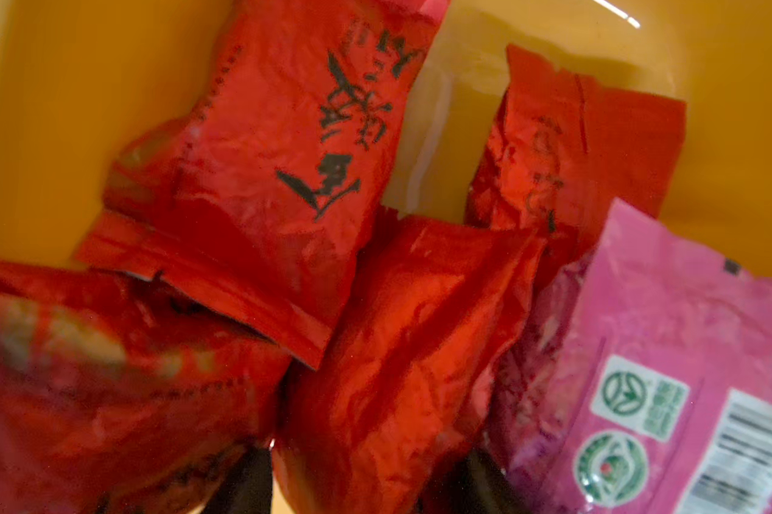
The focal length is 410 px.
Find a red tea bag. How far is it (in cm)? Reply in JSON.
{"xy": [584, 144], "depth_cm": 9.7}
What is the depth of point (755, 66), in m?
0.106
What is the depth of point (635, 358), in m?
0.081
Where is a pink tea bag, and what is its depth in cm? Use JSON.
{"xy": [669, 375], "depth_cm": 8.1}
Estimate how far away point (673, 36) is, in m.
0.121
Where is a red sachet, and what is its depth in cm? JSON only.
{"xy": [243, 195], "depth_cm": 8.2}
